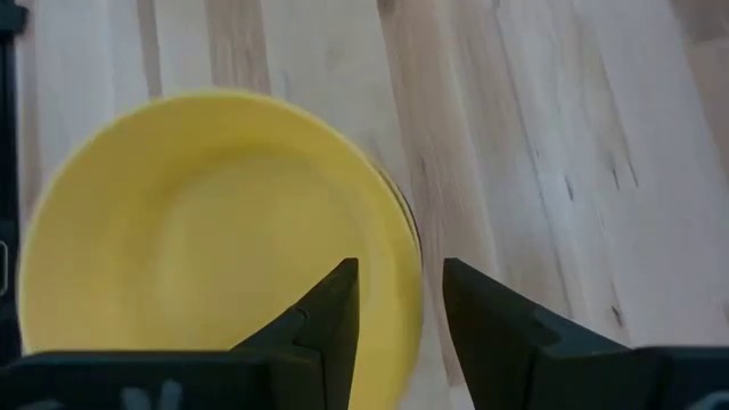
fingertips to the yellow bowl at column 209, row 206 = left 0.08 m / up 0.00 m / forward 0.05 m
